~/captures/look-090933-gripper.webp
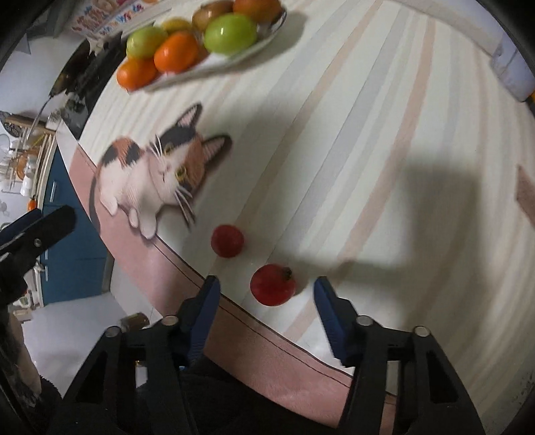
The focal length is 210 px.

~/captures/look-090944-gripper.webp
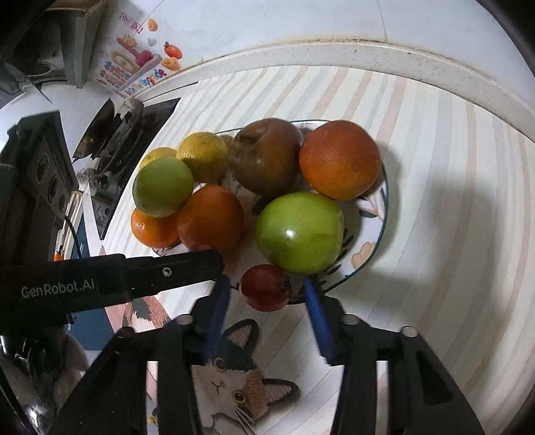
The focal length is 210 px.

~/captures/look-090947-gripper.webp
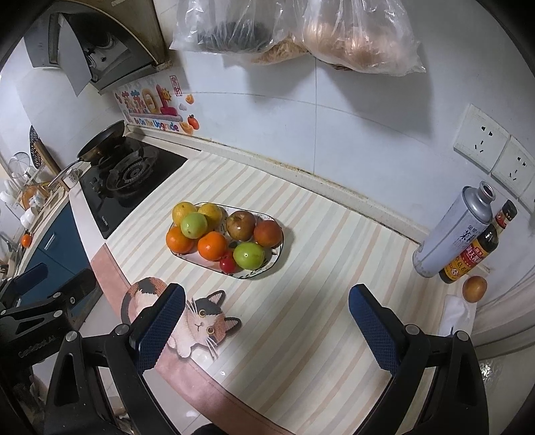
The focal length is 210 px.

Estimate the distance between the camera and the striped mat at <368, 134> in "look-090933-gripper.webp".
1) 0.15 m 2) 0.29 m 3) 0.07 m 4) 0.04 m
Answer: 1
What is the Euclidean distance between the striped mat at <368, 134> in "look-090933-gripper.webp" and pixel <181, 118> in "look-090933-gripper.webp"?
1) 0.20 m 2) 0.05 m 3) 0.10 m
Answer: 1
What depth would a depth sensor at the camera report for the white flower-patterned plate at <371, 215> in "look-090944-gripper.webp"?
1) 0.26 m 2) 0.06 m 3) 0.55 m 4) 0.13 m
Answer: 4
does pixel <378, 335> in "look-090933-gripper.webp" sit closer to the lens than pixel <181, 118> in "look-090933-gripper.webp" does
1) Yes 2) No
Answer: 1
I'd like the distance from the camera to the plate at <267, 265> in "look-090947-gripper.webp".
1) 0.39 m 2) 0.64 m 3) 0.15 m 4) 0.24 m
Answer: 1
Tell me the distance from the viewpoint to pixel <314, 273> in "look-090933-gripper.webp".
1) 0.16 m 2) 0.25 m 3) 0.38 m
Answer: 1
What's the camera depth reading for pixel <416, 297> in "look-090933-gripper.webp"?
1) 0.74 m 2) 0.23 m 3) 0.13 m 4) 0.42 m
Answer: 3
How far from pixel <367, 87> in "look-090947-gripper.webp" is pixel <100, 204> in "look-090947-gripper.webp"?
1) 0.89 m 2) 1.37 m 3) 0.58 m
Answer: 1
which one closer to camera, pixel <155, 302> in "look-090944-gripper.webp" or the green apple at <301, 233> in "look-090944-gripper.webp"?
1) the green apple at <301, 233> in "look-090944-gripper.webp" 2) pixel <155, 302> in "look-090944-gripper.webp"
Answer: 1
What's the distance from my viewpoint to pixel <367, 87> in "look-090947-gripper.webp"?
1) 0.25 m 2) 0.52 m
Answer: 1
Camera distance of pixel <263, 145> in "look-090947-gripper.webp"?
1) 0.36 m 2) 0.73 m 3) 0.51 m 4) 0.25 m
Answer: 3
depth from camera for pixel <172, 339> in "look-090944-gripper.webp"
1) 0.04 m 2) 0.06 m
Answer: 2
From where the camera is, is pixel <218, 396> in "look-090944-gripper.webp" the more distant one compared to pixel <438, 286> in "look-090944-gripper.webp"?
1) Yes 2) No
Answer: 1
